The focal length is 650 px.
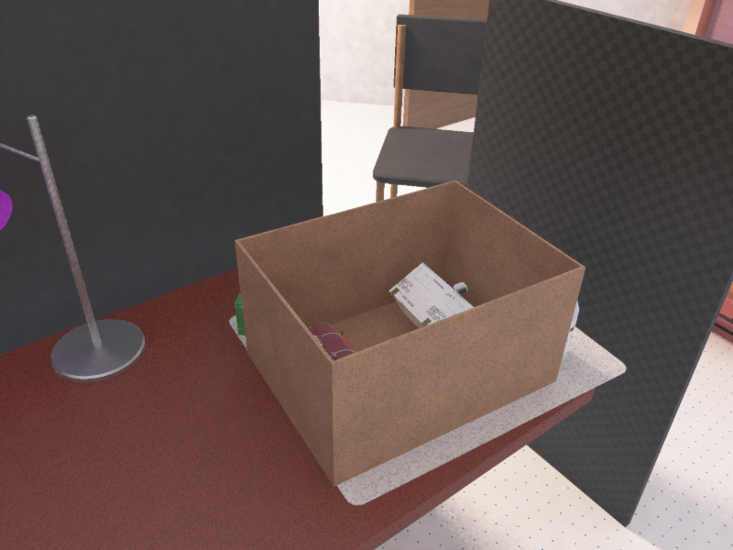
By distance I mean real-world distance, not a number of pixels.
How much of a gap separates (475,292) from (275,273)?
0.36 metres

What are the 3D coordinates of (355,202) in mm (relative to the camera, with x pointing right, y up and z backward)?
(-50, 320, -2860)

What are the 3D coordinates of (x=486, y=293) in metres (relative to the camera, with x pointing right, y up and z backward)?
(0.208, -0.032, -1.122)

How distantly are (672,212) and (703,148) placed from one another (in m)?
0.13

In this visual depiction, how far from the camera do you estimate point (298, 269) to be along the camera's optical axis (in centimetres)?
102.9

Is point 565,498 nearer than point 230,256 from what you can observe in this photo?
No

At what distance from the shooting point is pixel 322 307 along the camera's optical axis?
3.609ft

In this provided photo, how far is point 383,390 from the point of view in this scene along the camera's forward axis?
81.1 centimetres

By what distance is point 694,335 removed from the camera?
4.061ft

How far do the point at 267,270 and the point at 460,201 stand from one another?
0.35m

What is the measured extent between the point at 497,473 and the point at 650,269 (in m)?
0.71

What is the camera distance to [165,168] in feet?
4.13

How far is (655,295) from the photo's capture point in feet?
4.19

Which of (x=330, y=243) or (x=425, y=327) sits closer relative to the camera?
(x=425, y=327)

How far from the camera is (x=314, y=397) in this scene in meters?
0.83

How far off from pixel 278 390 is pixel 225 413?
0.09 metres

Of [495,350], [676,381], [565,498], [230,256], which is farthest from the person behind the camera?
[565,498]

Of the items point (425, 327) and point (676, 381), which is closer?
point (425, 327)

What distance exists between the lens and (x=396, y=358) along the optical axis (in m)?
0.79

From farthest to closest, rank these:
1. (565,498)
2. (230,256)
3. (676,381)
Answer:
(565,498), (230,256), (676,381)

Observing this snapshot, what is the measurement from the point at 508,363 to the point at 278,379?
0.33m

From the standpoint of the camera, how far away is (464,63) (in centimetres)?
220.9

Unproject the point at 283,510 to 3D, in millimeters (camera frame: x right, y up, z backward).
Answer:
(-106, -301, -834)
